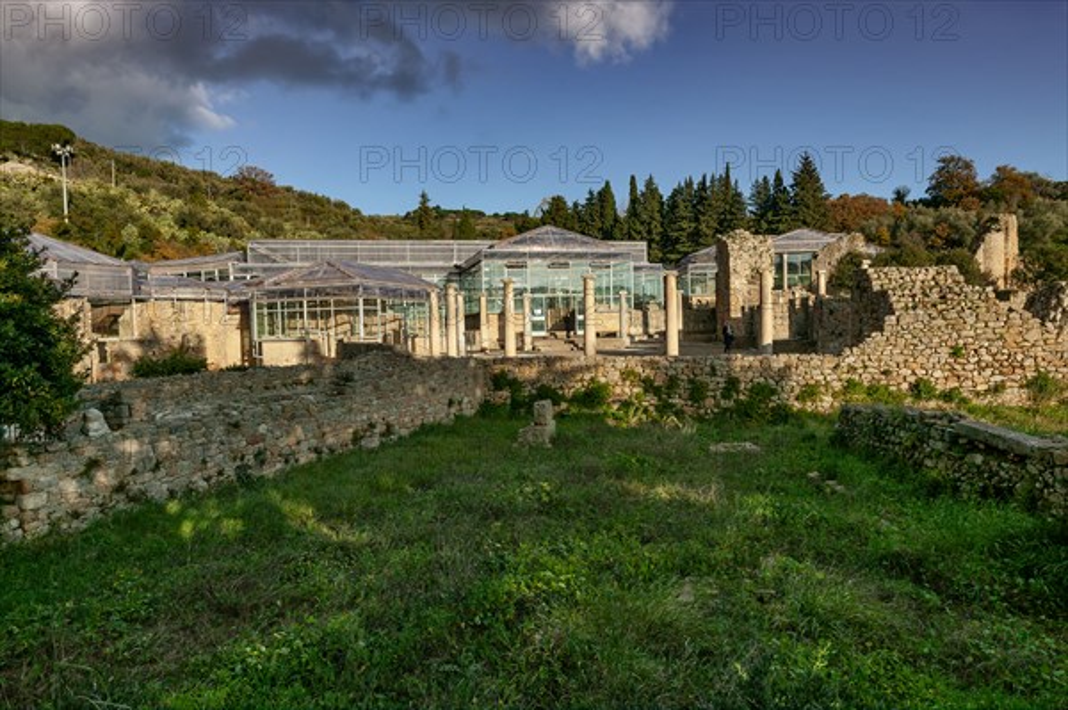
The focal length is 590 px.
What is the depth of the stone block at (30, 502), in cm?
637.1
